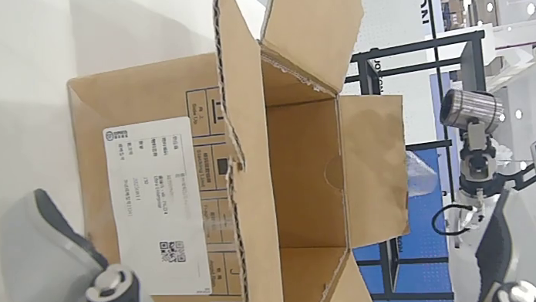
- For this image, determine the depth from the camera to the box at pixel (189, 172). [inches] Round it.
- Estimated at 10 in.
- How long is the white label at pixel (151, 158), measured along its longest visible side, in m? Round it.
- close to 0.13 m
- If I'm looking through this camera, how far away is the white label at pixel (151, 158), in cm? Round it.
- The depth is 26 cm.
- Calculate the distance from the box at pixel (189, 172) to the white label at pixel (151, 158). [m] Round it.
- Roughly 0.03 m.
